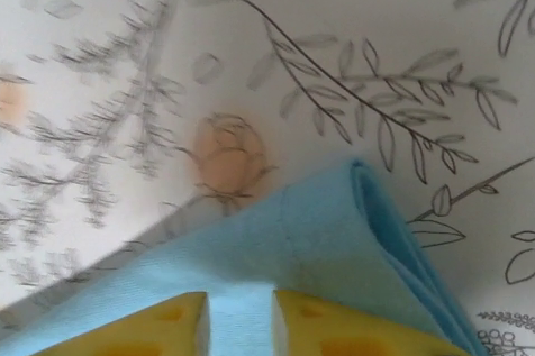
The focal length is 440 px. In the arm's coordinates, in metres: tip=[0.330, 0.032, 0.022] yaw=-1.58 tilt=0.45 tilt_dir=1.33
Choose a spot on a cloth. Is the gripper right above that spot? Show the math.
Cloth: at (328, 238)
Going straight down, the gripper lands at: (257, 286)
Offset right in the image ≈ 0.016 m
Offset up in the image ≈ 0.018 m
Image right, in the arm's axes = (cos(yaw), sin(yaw)) = (cos(-1.58), sin(-1.58)) = (-0.009, -1.000)
Image up, in the arm's axes = (-sin(yaw), cos(yaw)) = (1.000, -0.009)
Move = offset right · image right + offset up · image up = 0.016 · (-0.009, -1.000) + 0.018 · (1.000, -0.009) = (0.018, -0.016) m
Goal = tip + move = (0.330, 0.032) + (0.018, -0.016) = (0.348, 0.016) m
Distance to move = √(0.018² + (-0.016)²) = 0.024 m
Lined up (within 0.02 m)? 0.024 ≥ 0.02, so no
